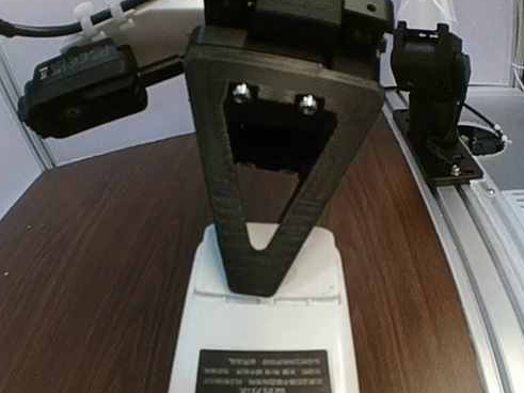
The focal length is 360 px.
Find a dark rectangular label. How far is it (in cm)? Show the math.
Location: (232, 376)
Edge pixels: (197, 377), (329, 377)
Apparent size = 329 - 197 = 132 px
True size ~ 3.6 cm
Distance = focal length * true size / apparent size = 360 * 3.6 / 132 = 9.8 cm
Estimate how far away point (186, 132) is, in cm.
66.6
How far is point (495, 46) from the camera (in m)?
0.477
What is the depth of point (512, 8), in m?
0.420
